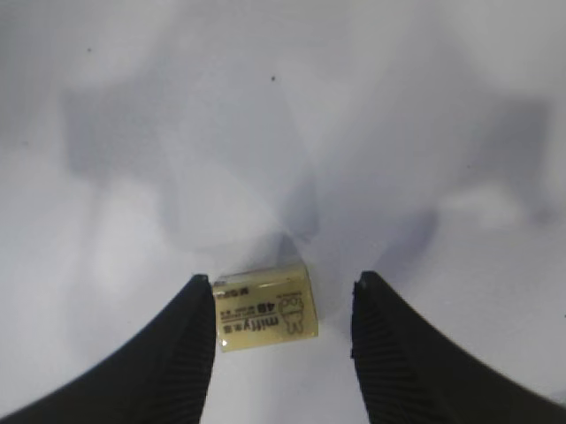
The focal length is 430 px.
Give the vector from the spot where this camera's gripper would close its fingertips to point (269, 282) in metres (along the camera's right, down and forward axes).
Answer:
(-0.003, 0.000, 0.003)

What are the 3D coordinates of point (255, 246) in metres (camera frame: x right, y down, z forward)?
(-0.010, 0.018, 0.151)

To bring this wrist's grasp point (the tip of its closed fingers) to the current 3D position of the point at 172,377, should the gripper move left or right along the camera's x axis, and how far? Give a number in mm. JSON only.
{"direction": "left", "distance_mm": 19}

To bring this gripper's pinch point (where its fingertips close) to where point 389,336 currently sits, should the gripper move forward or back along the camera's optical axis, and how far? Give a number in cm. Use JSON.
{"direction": "back", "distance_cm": 3.5}

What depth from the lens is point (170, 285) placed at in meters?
0.15

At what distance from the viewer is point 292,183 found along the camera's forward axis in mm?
145

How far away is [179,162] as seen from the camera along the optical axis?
144 millimetres

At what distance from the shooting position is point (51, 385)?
16.3 centimetres

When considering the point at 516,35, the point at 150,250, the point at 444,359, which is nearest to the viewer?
the point at 444,359

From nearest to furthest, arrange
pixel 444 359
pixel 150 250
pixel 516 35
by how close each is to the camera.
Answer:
pixel 444 359
pixel 516 35
pixel 150 250

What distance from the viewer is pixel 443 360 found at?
7.6cm

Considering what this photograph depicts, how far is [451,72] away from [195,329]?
105mm

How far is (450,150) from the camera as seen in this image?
14.5 cm

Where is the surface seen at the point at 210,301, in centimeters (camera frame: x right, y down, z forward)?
(-1.9, 2.7, 11.0)

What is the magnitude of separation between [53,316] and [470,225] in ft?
0.50

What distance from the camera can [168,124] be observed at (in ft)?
0.46

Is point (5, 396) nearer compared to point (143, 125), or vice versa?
point (143, 125)

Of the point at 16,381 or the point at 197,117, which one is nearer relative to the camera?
the point at 197,117

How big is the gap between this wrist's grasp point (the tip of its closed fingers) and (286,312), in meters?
0.009

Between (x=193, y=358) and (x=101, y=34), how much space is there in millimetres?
103

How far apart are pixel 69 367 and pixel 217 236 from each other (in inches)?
2.98

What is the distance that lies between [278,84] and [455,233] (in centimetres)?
7.9

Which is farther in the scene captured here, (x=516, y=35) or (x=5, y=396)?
(x=5, y=396)

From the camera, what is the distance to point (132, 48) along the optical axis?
5.40 inches

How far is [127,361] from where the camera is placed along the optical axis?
0.250 ft

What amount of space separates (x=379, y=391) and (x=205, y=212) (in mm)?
80

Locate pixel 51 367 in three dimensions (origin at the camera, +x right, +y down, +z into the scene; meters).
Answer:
(-0.086, 0.064, 0.163)
